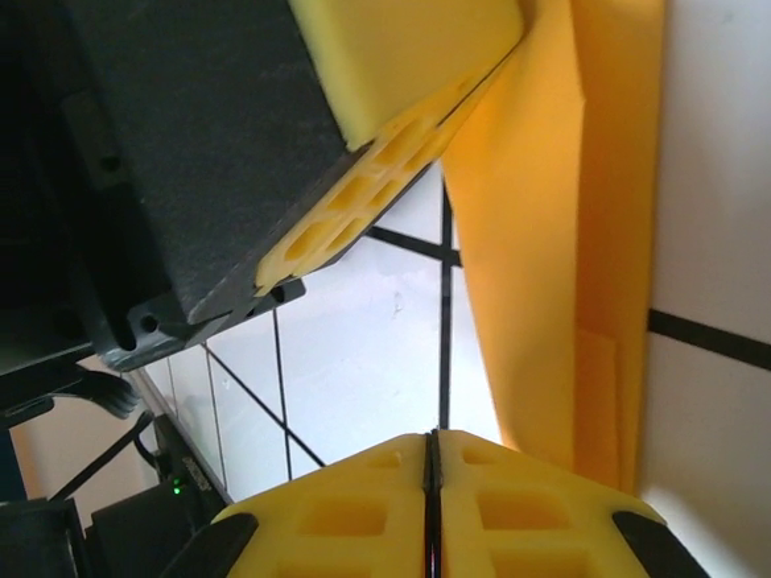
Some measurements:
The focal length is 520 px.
The orange-yellow paper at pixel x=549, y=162, left of the hand or right of it?
A: left B: right
B
you need to point at the orange-yellow paper - up or down in your camera picture?
A: up B: down
A
